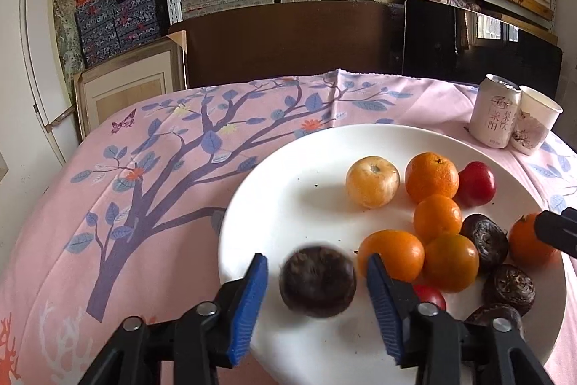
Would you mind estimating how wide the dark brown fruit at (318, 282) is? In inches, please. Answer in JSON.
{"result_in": 1.4}
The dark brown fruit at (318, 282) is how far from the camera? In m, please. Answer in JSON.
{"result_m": 0.109}
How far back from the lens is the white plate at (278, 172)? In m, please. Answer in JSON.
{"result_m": 0.208}
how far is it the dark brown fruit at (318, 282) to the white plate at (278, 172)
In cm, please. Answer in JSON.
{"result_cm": 11.9}
